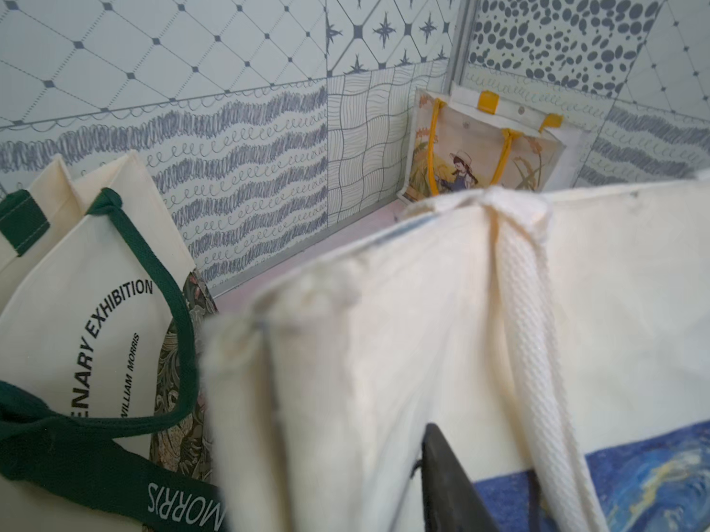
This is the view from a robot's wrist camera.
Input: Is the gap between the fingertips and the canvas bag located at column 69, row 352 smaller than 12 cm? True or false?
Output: false
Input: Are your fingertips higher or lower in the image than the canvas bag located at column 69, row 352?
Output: lower
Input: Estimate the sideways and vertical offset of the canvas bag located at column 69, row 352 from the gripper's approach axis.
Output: left by 19.8 cm and down by 5.8 cm
